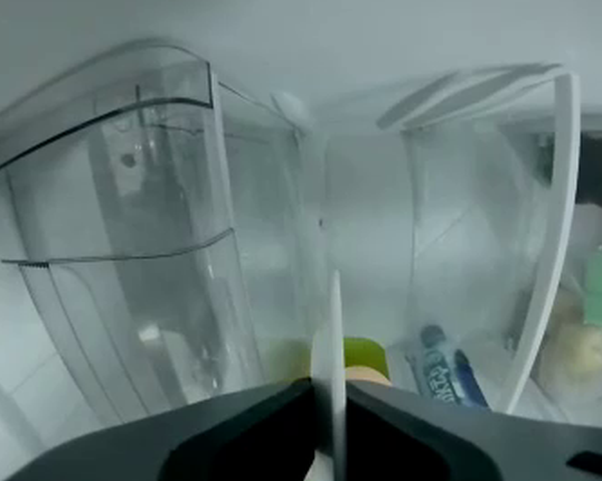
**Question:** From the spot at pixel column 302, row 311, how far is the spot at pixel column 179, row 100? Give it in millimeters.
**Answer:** About 382 mm

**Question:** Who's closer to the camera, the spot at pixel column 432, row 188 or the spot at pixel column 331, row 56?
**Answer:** The spot at pixel column 331, row 56

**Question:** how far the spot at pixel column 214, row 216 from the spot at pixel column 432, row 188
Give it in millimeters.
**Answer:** About 356 mm

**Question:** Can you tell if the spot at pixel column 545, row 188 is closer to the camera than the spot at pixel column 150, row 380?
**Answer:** No

